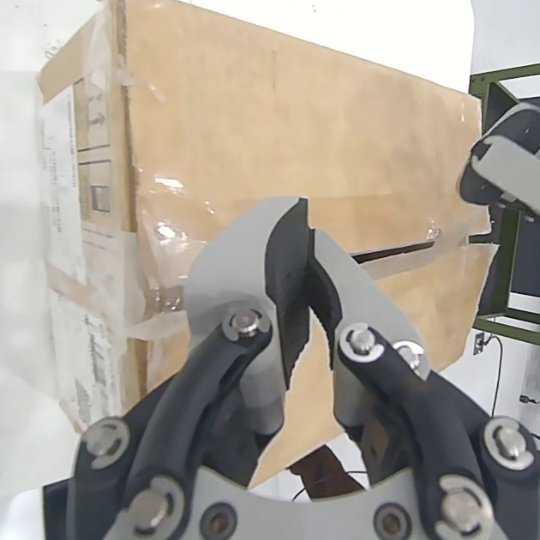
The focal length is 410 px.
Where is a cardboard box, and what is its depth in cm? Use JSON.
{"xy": [177, 116], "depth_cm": 16.7}
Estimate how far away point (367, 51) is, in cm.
49.6
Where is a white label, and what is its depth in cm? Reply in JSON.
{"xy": [56, 116], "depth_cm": 23.0}
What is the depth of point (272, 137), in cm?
20.2
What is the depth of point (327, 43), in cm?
44.8
